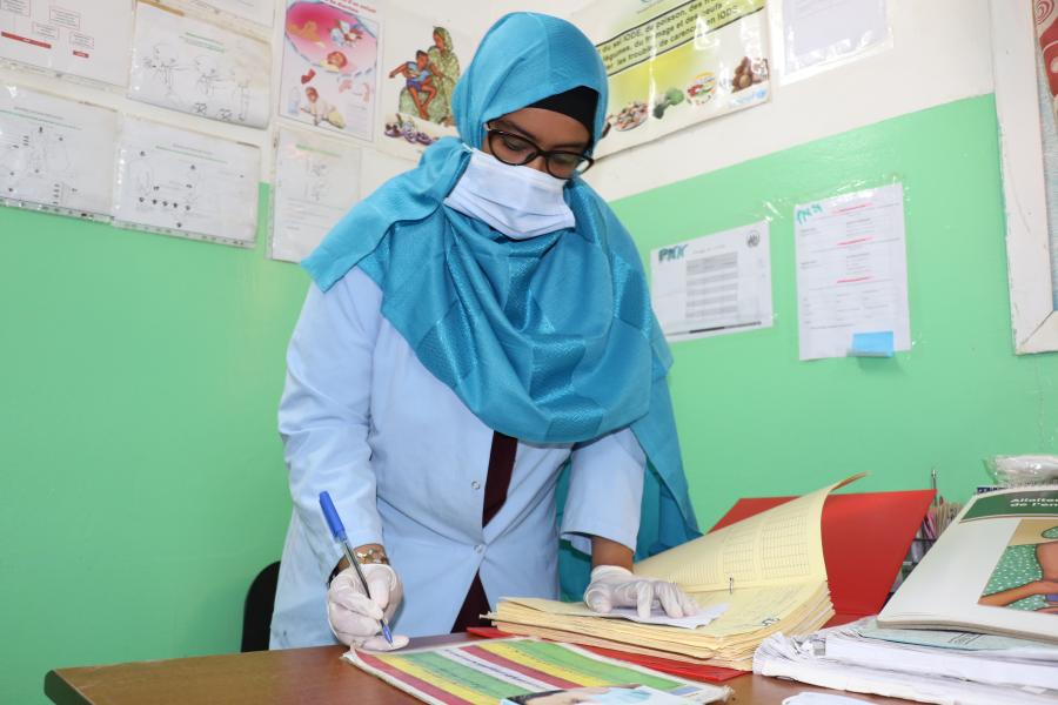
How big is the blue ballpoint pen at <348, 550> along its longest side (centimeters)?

Best guess, 15.6 centimeters.

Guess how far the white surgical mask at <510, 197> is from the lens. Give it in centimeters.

About 129.8 centimeters.

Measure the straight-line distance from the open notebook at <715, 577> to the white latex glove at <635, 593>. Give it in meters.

Roughly 0.079 meters.

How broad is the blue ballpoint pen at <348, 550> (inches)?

That'd be about 0.3 inches.

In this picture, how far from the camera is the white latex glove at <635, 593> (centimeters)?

Approximately 111.8 centimeters.

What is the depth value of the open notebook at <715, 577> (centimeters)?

I'd estimate 110.0 centimeters.

